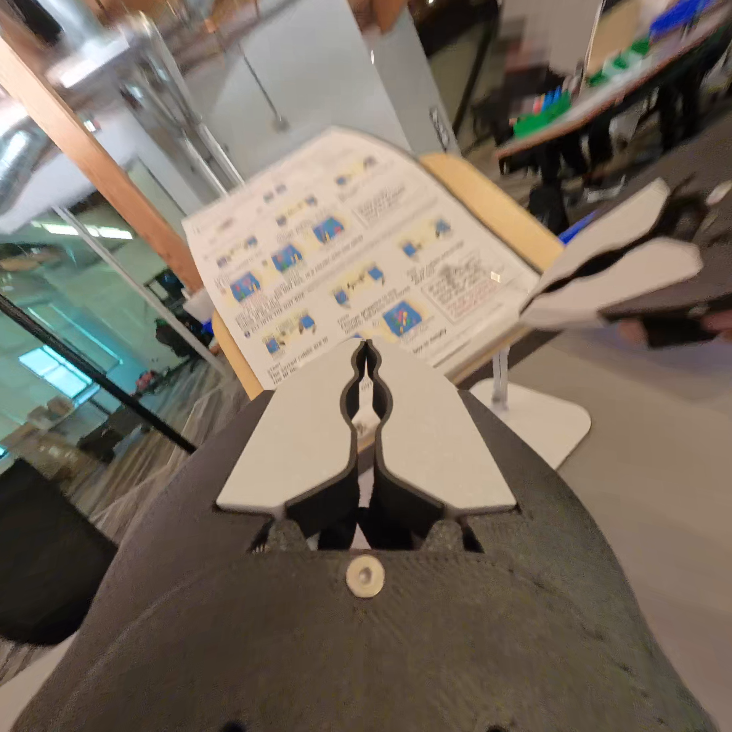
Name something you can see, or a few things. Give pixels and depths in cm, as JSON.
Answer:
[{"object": "instruction sheet", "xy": [356, 257], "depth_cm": 33.3}]

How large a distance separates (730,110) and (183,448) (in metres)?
4.506

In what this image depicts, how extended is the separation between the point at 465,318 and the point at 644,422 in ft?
0.719

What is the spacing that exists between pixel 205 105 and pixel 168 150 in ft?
2.183

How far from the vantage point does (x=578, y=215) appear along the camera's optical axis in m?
2.366

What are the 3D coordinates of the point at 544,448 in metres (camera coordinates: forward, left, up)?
(0.350, -0.204, -0.094)

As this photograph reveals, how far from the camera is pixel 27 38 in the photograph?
2.095 meters

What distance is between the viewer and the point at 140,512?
250.9cm

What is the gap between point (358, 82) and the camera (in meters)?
3.819

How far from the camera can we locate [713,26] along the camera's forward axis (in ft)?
5.380

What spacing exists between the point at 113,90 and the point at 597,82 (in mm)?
3411

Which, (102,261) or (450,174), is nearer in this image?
(450,174)

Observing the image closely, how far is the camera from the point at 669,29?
6.570ft

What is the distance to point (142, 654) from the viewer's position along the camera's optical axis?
0.041 m

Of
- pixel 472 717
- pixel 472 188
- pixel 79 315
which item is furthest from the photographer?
pixel 79 315

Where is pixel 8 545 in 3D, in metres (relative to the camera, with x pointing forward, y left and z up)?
(0.847, 0.984, -0.495)

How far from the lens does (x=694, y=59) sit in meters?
1.734

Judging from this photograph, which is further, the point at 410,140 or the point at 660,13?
the point at 410,140
